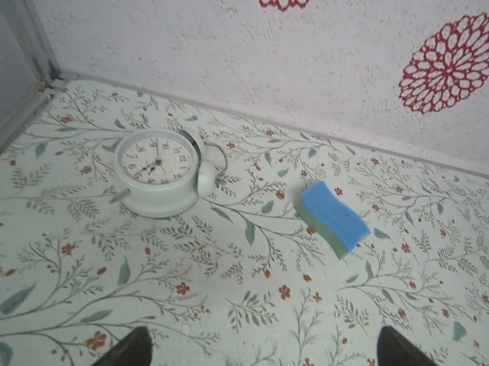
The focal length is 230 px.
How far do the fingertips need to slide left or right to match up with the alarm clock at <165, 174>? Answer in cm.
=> 12.4cm left or so.
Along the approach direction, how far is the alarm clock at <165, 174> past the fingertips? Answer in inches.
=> 9.2in along the approach axis.
